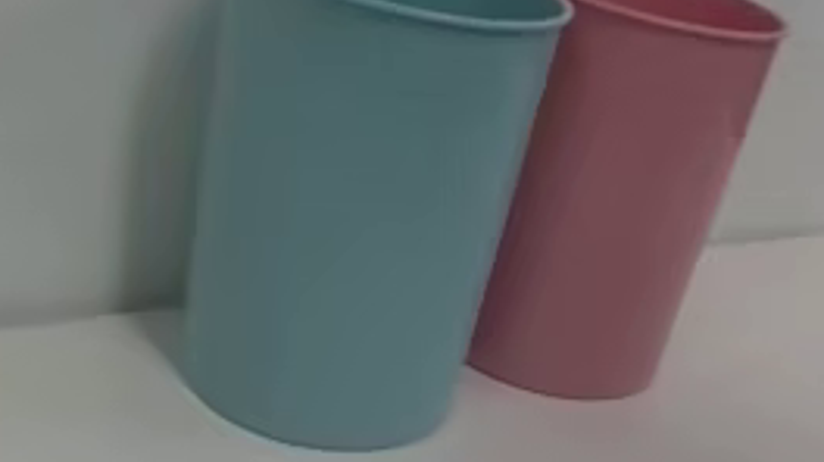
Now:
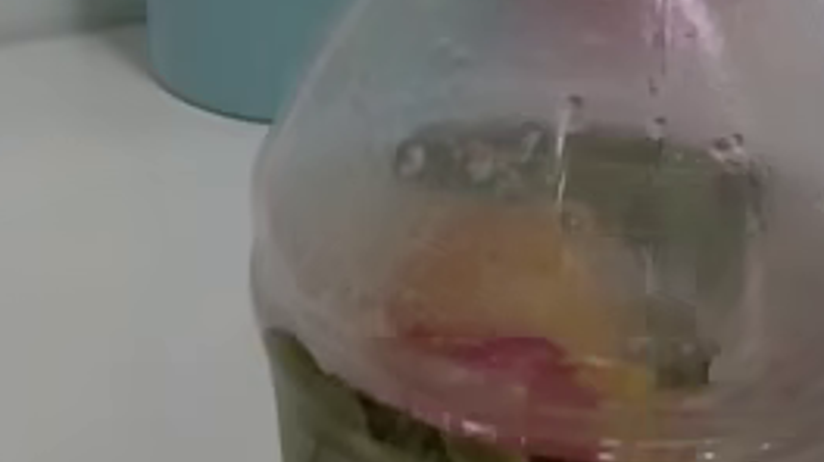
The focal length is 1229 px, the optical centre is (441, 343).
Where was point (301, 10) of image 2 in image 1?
[321, 364]
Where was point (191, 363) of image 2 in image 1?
out of view
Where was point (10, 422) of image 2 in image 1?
out of view
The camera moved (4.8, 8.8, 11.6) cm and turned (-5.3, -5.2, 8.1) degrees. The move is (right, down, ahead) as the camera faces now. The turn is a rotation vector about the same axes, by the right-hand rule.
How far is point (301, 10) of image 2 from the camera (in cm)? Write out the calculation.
In image 1: (321, 364)
Lens distortion: small
Corrected for the turn = (321, 364) rotated by (5.3, 5.2, -8.1) degrees = (429, 259)
Shift in y = 259 − 10 = 249 px
Pixels from centre = 259 − 343 = -84 px
Depth = (focal length × move down − pixels from centre × move ahead) / shift = (1229 × 8.8 − (-84) × 11.6) / 249 = (10815.2 − (-974.4)) / 249 = 11789.6 / 249 = 47.3 cm
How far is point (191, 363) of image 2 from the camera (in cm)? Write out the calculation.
In image 1: out of view, so can't triangulate
Estimated depth ≈ 35.3 cm
